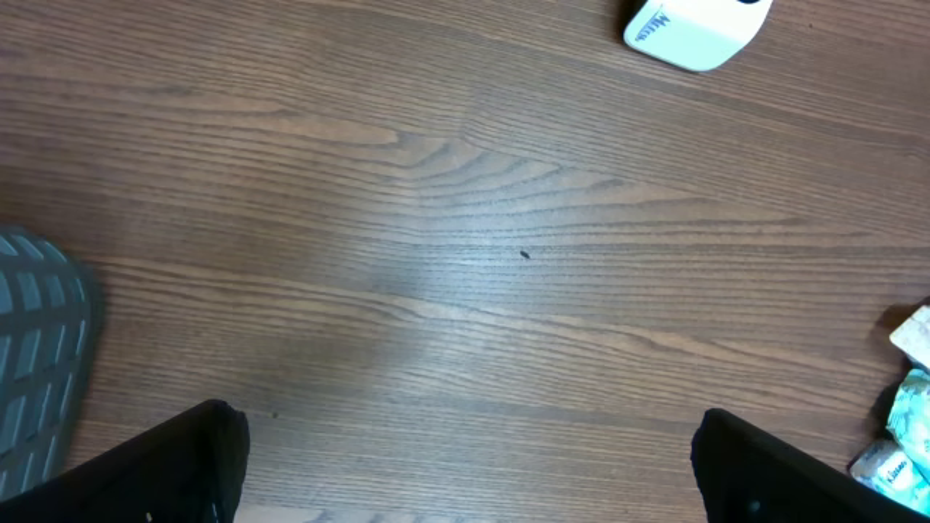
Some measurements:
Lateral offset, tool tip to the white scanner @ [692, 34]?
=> 17.1 cm to the right
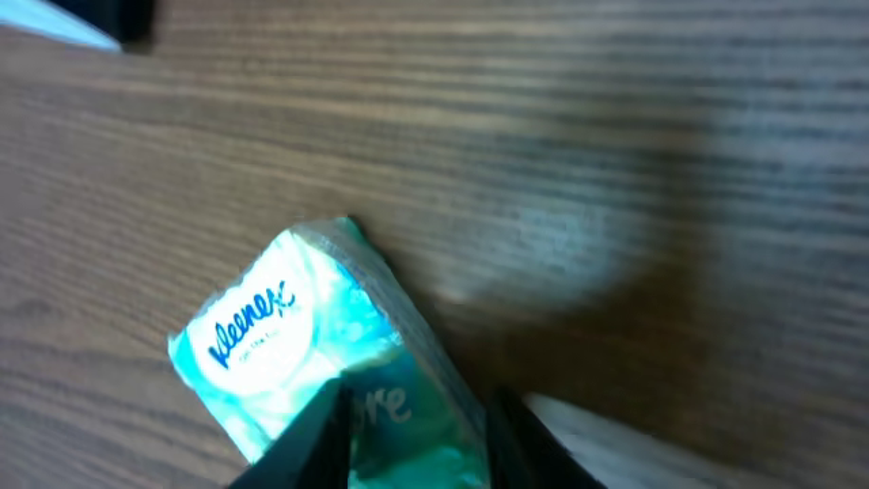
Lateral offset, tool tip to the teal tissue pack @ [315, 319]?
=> 2.4 cm to the left
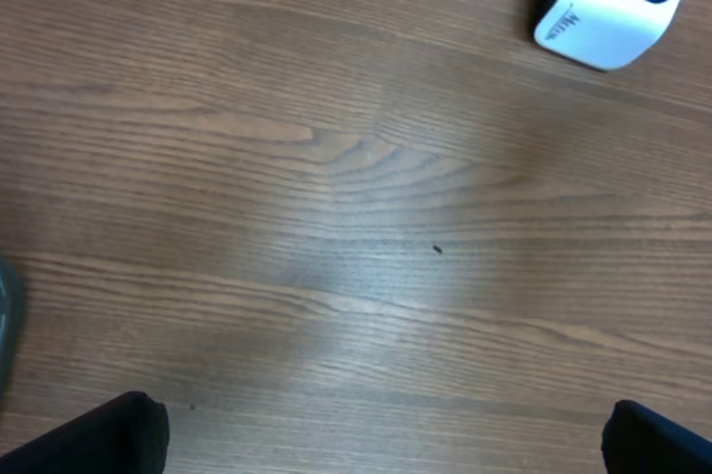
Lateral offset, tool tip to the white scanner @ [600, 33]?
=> 16.9 cm to the right
